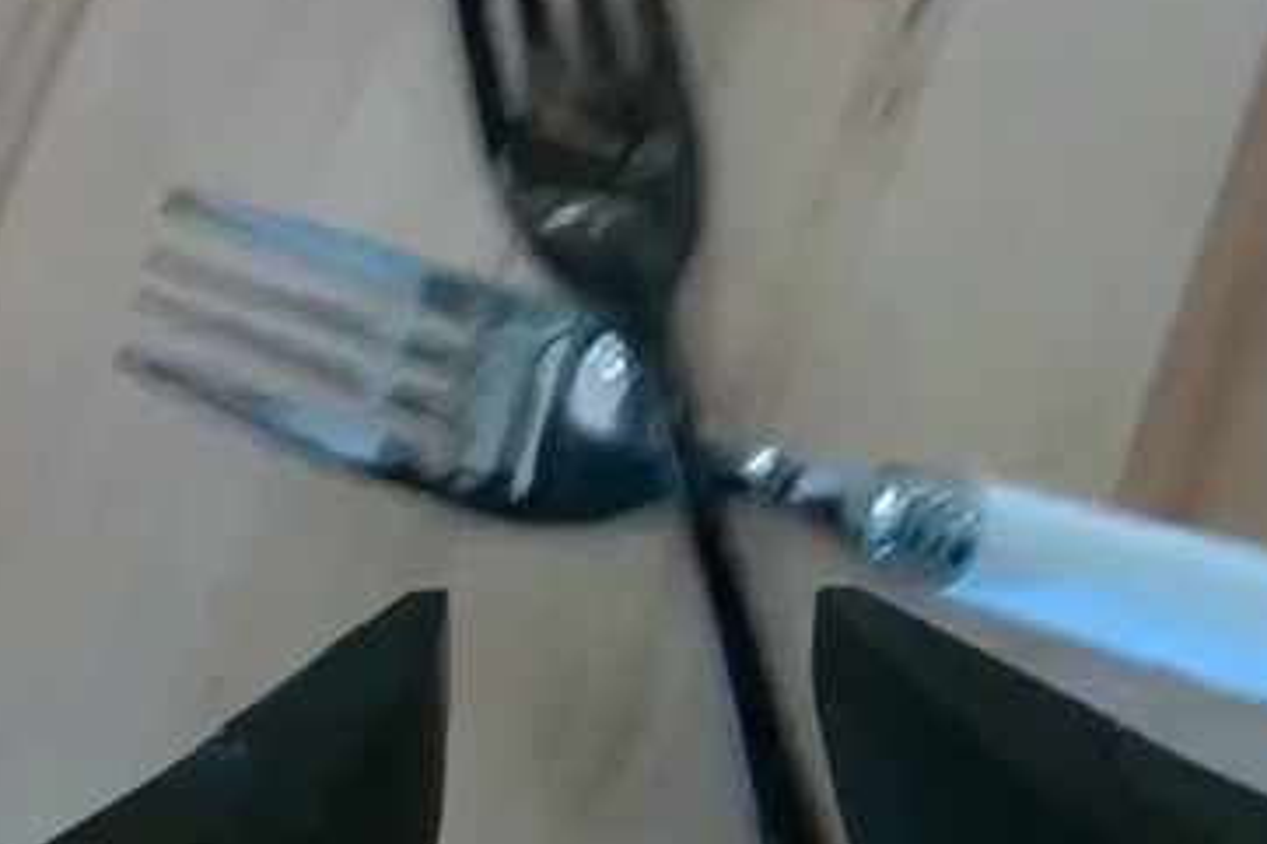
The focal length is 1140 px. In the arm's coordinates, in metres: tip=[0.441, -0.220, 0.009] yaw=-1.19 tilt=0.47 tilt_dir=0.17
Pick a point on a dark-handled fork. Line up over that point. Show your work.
Dark-handled fork: at (586, 89)
Going straight down, the gripper lands at: (617, 637)
Gap right in the image ≈ -0.004 m
Gap up in the image ≈ 0.061 m
Image right, in the arm's axes = (cos(yaw), sin(yaw)) = (cos(-1.19), sin(-1.19)) = (0.372, -0.928)
Image up, in the arm's axes = (-sin(yaw), cos(yaw)) = (0.928, 0.372)
Move = gap right × image right + gap up × image up = -0.004 × (0.372, -0.928) + 0.061 × (0.928, 0.372) = (0.055, 0.026) m
Target = tip + move = (0.441, -0.220) + (0.055, 0.026) = (0.496, -0.194) m
Distance to move = √(0.055² + 0.026²) = 0.061 m
Lined up to begin with (within 0.02 m)? 0.061 ≥ 0.02, so no
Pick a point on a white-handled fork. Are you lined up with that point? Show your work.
White-handled fork: at (813, 492)
Going straight down, the gripper lands at: (617, 637)
Gap right in the image ≈ 0.022 m
Gap up in the image ≈ 0.016 m
Image right, in the arm's axes = (cos(yaw), sin(yaw)) = (cos(-1.19), sin(-1.19)) = (0.372, -0.928)
Image up, in the arm's axes = (-sin(yaw), cos(yaw)) = (0.928, 0.372)
Move = gap right × image right + gap up × image up = 0.022 × (0.372, -0.928) + 0.016 × (0.928, 0.372) = (0.023, -0.014) m
Target = tip + move = (0.441, -0.220) + (0.023, -0.014) = (0.464, -0.234) m
Distance to move = √(0.023² + (-0.014)²) = 0.027 m
Lined up (within 0.02 m)? 0.027 ≥ 0.02, so no
